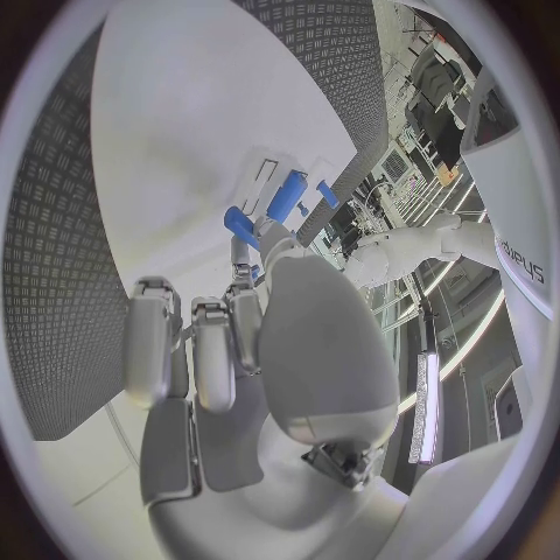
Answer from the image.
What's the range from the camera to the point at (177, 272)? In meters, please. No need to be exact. 0.16 meters.
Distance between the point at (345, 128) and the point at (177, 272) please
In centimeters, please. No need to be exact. 27 centimeters.
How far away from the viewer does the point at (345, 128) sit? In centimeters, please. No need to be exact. 18 centimeters.
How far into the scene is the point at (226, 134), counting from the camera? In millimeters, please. 88 millimeters.
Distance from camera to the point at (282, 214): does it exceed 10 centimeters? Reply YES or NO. YES.
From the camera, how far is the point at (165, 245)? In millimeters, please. 117 millimeters.
